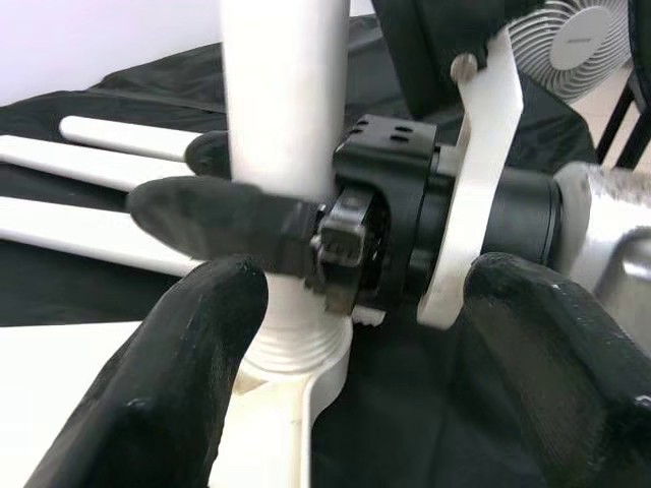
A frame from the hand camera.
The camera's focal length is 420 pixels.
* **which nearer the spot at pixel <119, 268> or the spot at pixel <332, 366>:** spot at pixel <332, 366>
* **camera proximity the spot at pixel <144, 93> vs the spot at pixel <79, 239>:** spot at pixel <79, 239>
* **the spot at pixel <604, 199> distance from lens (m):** 0.11
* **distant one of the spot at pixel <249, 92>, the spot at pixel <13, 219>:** spot at pixel <13, 219>
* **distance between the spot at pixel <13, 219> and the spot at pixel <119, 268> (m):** 0.08
